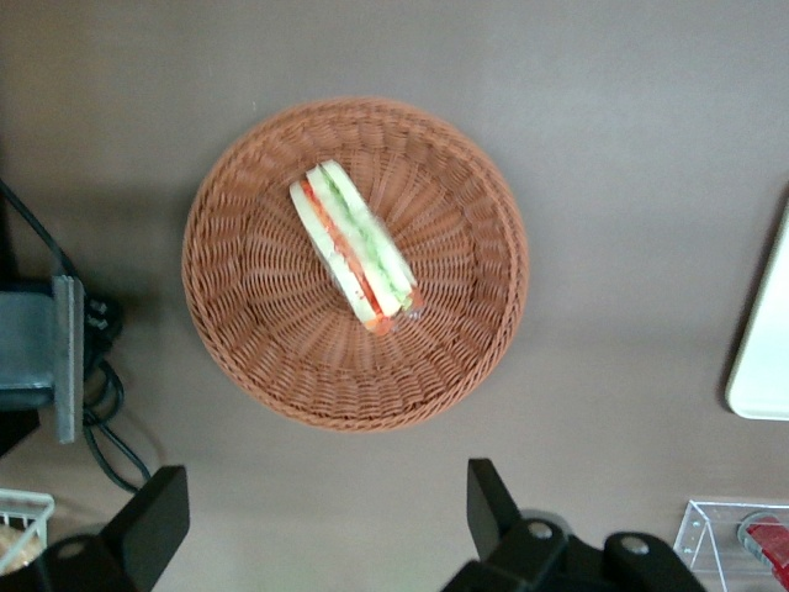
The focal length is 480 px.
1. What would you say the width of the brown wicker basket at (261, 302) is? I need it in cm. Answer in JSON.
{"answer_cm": 28.7}
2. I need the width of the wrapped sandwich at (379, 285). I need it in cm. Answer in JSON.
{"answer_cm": 5.1}
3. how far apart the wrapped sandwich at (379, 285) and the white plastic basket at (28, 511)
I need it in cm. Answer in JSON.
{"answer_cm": 49.5}
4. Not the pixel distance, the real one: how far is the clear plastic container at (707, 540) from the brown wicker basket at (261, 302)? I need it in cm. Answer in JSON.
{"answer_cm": 59.8}
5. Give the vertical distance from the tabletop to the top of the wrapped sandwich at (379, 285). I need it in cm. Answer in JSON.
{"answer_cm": 13.4}
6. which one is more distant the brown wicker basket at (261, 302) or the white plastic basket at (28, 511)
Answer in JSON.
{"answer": "white plastic basket"}
